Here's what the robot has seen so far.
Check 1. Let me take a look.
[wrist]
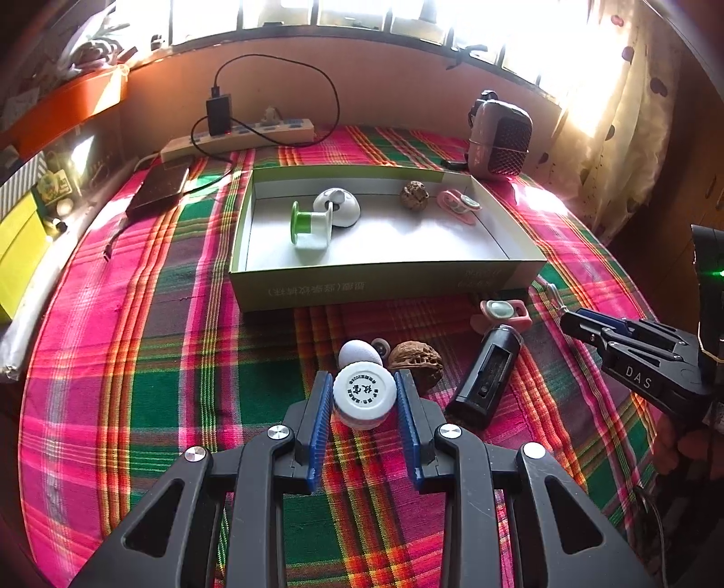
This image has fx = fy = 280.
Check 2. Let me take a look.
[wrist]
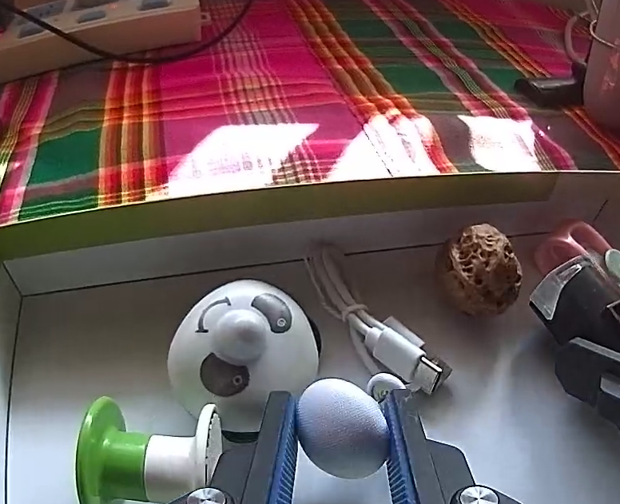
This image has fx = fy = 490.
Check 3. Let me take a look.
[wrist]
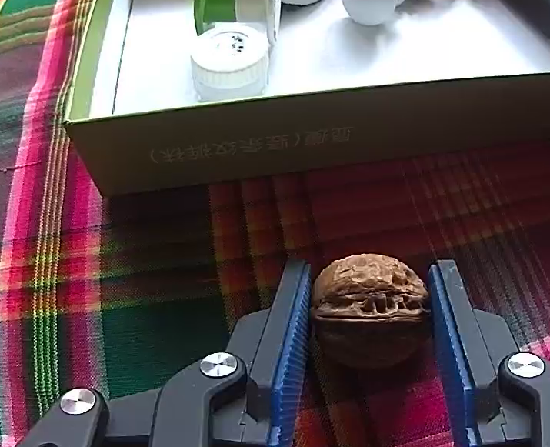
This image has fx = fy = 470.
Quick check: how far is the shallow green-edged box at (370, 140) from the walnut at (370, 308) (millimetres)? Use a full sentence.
Taking depth into account, the shallow green-edged box at (370, 140) and the walnut at (370, 308) are 56 mm apart.
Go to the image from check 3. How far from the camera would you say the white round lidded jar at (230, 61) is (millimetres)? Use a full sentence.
The depth of the white round lidded jar at (230, 61) is 147 mm.
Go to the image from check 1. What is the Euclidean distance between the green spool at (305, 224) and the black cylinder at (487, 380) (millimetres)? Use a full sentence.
The direct distance between the green spool at (305, 224) and the black cylinder at (487, 380) works out to 162 mm.
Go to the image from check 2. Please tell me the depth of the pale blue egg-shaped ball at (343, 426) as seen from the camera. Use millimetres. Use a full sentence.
The range from the camera to the pale blue egg-shaped ball at (343, 426) is 103 mm.
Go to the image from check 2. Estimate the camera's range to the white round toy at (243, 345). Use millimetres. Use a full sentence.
The scene depth at the white round toy at (243, 345) is 125 mm.
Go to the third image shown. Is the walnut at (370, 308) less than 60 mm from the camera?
no
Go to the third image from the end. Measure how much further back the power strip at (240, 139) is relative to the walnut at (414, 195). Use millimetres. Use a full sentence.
The depth gap between the walnut at (414, 195) and the farther power strip at (240, 139) is 91 mm.
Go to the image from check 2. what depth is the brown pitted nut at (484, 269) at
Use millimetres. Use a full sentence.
The image puts the brown pitted nut at (484, 269) at a depth of 144 mm.
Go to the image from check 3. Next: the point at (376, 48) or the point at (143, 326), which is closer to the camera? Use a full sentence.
Of the two, the point at (376, 48) and the point at (143, 326), the one nearest the camera is the point at (143, 326).
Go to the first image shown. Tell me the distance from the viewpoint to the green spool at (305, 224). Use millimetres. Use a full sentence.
The range from the camera to the green spool at (305, 224) is 198 mm.
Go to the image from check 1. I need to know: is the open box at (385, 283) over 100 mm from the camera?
yes
